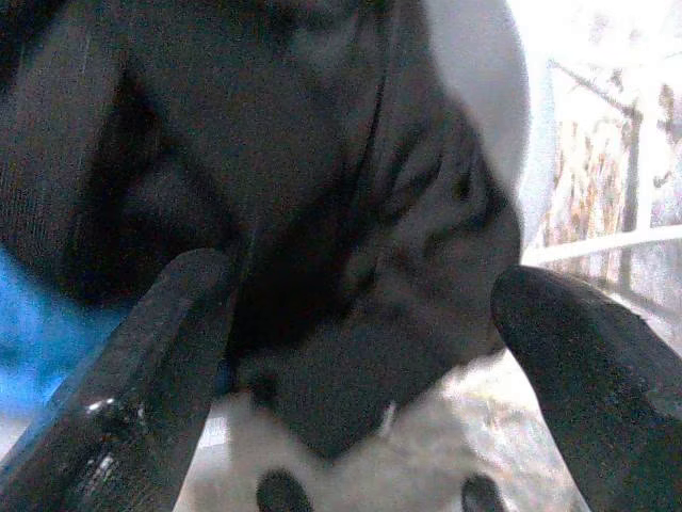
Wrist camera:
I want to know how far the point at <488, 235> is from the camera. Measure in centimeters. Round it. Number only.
16
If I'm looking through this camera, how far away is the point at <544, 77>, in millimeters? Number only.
196
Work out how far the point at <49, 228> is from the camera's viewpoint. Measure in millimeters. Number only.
91
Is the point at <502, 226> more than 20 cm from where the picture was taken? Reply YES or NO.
NO
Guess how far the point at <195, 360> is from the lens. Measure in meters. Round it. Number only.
0.07
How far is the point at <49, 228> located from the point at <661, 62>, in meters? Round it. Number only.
1.31
